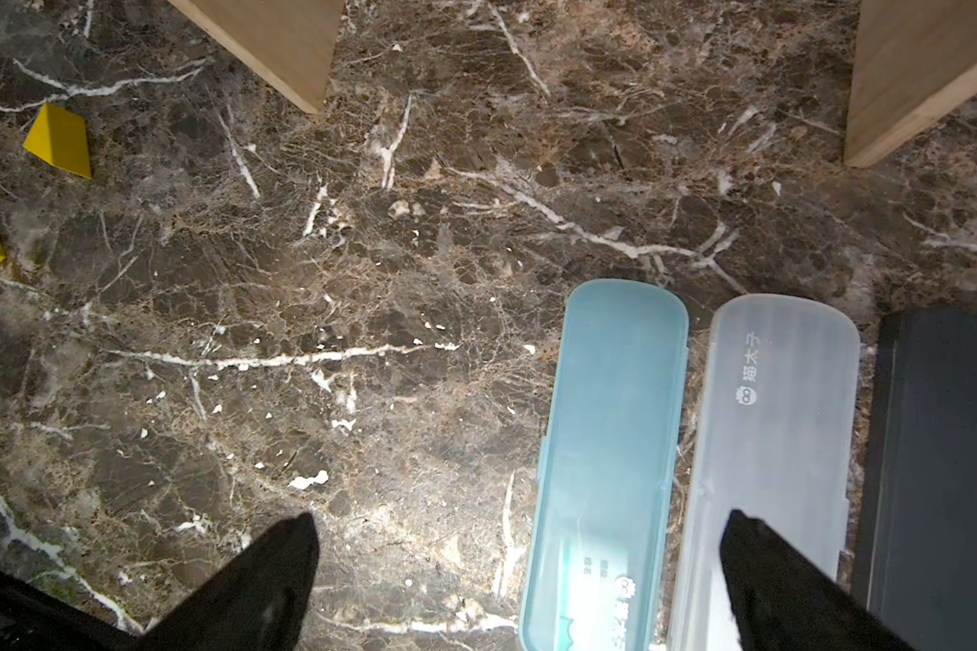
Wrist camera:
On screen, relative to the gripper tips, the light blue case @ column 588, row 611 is lower.
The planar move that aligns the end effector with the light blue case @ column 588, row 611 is 4.2 cm right and 17.2 cm down.
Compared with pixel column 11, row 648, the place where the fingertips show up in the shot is higher.
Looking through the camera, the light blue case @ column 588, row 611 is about 24.2 cm away.
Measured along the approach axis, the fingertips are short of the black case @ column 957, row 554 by 7.2 cm.
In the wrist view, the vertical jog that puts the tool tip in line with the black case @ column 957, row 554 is 11.3 cm down.
